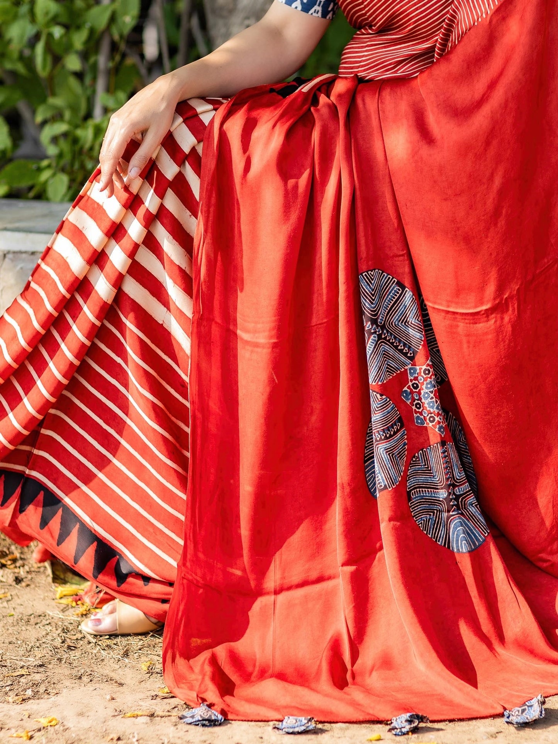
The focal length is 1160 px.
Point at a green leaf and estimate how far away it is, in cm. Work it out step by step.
Pixel: (43, 57)
Edge pixels: (43, 32), (44, 77)
Size in pixels = sqrt((44 - 43)^2 + (77 - 32)^2) = 45 px
True size: about 8.0 cm
Distance from the camera = focal length * true size / size in pixels = 1160 * 8.0 / 45 = 206.2 cm
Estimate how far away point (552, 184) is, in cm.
119.4
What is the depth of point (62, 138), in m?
2.15
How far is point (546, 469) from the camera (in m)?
1.22
